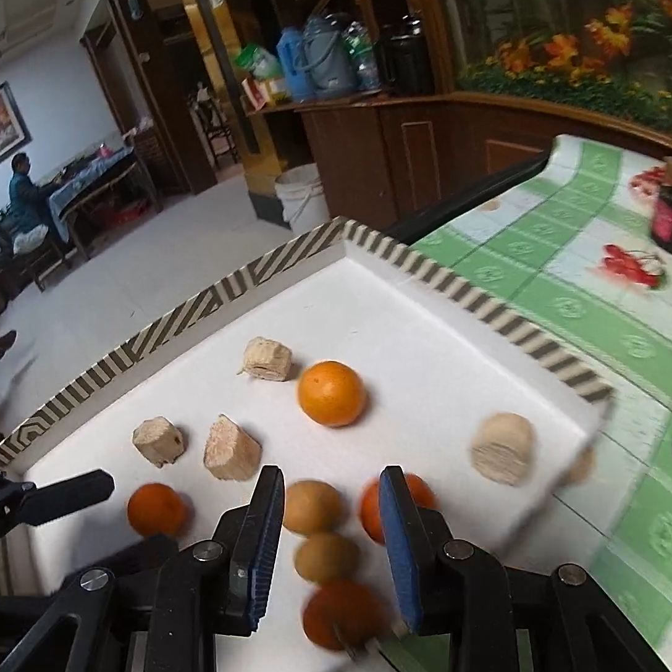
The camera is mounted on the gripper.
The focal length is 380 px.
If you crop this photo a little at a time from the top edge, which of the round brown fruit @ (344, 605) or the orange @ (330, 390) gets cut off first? the orange
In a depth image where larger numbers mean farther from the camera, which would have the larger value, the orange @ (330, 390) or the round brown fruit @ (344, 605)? the orange
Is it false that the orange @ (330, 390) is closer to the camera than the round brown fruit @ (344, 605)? yes
